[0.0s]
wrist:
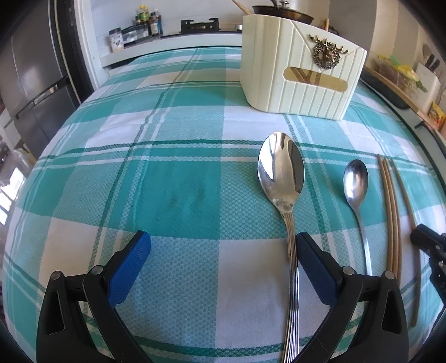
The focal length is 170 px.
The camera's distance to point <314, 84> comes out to 16.2 centimeters.
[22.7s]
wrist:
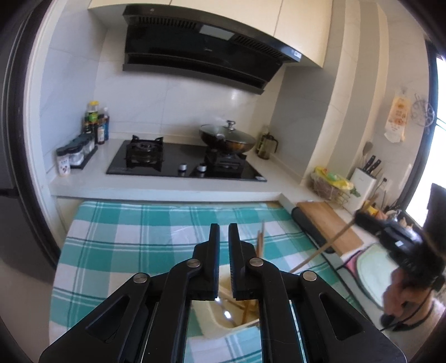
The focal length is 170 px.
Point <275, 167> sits 111.9 centimeters from the camera.
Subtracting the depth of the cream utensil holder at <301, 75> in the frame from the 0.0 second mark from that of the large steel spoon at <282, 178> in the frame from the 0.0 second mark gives -2.5 centimeters.
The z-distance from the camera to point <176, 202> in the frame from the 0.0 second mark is 12.9 centimeters.
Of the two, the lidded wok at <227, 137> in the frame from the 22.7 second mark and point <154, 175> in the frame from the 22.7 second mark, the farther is the lidded wok at <227, 137> in the frame from the 22.7 second mark.
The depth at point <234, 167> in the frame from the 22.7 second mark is 90.6 centimeters.
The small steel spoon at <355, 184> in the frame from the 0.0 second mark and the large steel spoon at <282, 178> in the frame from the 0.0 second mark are 7.3 centimeters apart.
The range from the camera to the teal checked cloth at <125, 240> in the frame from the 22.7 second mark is 42.5 centimeters.
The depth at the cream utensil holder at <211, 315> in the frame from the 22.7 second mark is 21.4 centimeters.
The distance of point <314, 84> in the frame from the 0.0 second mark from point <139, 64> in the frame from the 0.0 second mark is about 51.5 centimeters.
